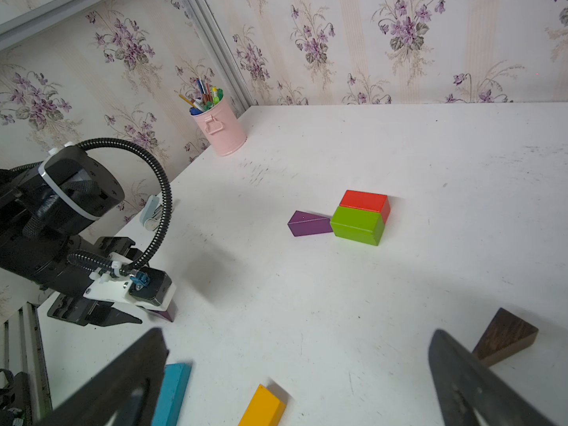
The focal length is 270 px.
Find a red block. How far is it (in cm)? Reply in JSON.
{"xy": [370, 202], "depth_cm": 35.2}
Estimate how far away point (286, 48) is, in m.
0.663
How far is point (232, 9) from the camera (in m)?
0.686
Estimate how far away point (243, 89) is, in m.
0.849
